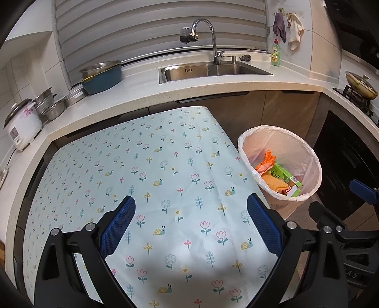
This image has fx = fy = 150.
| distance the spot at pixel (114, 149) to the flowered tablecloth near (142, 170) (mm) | 139 |
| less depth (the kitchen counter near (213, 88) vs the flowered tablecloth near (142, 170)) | flowered tablecloth |
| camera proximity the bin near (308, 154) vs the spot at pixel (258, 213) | spot at pixel (258, 213) |
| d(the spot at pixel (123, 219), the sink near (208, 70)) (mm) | 1013 |
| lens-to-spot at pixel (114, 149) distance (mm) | 377 |
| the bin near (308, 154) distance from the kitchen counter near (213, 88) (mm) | 391 |
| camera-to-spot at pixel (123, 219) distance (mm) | 88 |
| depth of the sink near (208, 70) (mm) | 873 |
